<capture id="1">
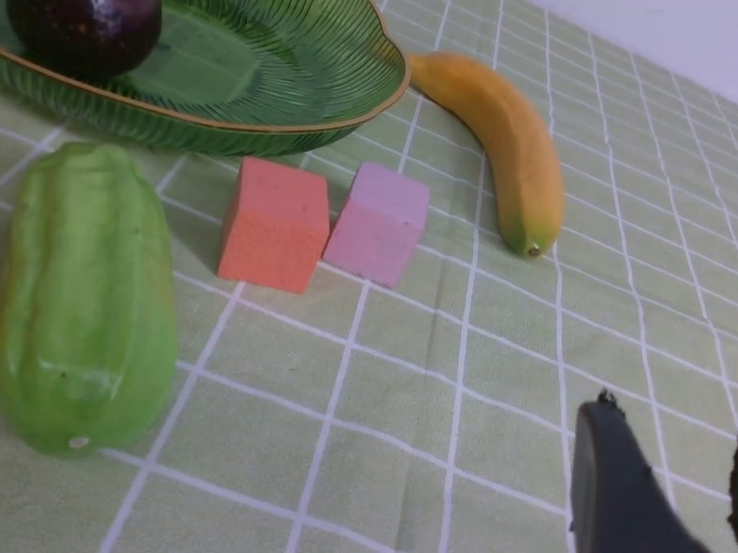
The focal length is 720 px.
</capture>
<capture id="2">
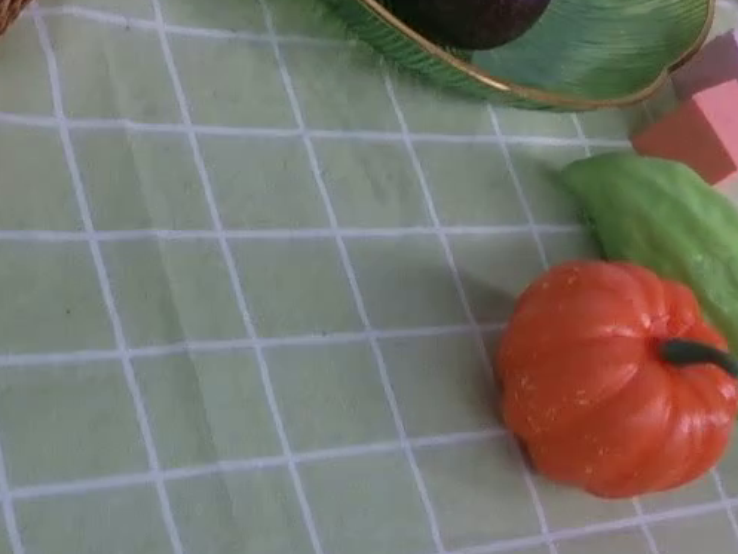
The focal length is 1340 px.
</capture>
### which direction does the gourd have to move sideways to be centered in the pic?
left

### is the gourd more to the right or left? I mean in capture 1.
left

